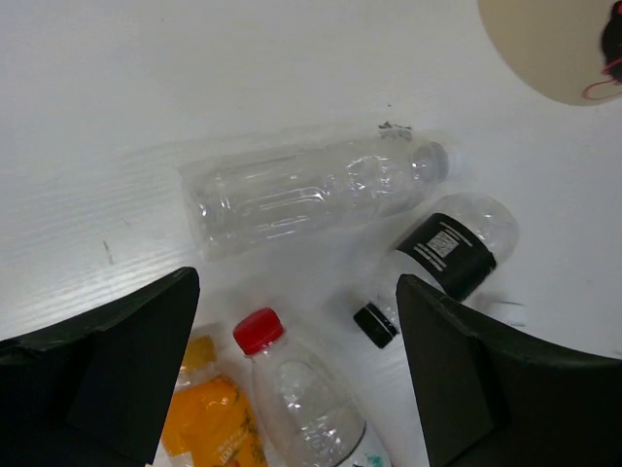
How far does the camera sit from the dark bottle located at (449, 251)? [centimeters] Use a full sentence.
By my estimate, the dark bottle located at (449, 251) is 25.9 cm from the camera.
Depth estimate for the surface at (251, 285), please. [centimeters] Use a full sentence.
The camera sees the surface at (251, 285) at a depth of 28.5 cm.
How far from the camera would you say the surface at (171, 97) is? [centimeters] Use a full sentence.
From the viewpoint of this photo, the surface at (171, 97) is 27.5 cm away.
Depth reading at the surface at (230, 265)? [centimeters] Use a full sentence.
The surface at (230, 265) has a depth from the camera of 28.2 cm.
